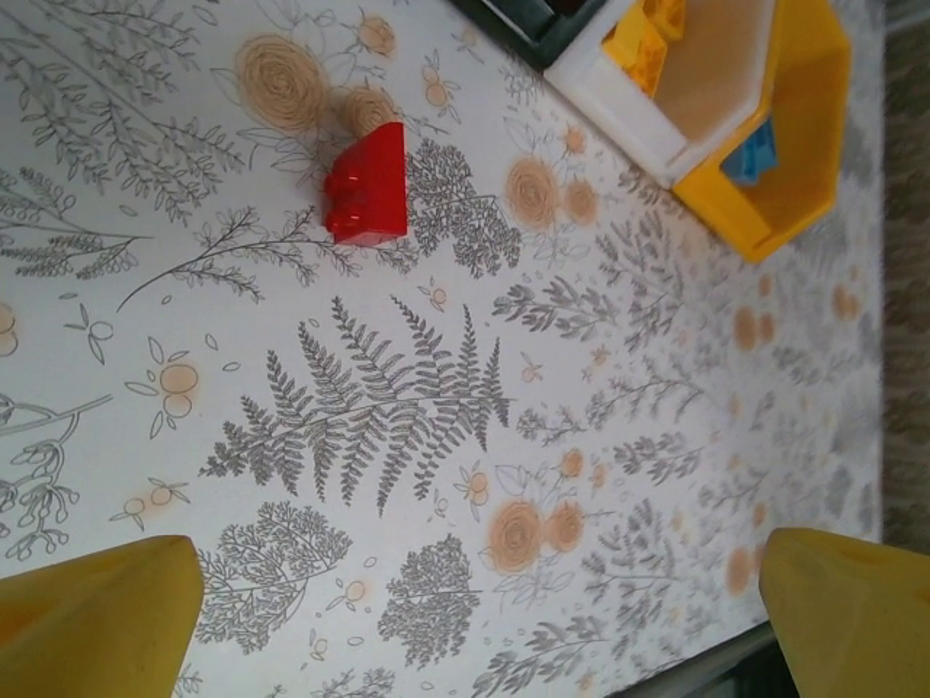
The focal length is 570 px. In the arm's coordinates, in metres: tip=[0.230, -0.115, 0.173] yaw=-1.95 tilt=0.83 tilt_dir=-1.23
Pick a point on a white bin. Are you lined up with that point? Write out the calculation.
White bin: pixel (618, 109)
Where the gripper would land if lowered straight down: (218, 460)
Error right in the picture ~ 0.202 m
Error up in the picture ~ 0.181 m
Picture right, in the arm's axes = (cos(yaw), sin(yaw)) = (cos(-1.95), sin(-1.95)) = (-0.370, -0.929)
Picture up, in the arm's axes = (-sin(yaw), cos(yaw)) = (0.929, -0.370)
Move = error right * picture right + error up * picture up = 0.202 * (-0.370, -0.929) + 0.181 * (0.929, -0.370) = (0.093, -0.255) m
New position = tip + move = (0.230, -0.115) + (0.093, -0.255) = (0.323, -0.370) m
Length of the move = sqrt(0.093**2 + (-0.255)**2) = 0.271 m
Lined up (within 0.02 m)? 0.271 >= 0.02, so no
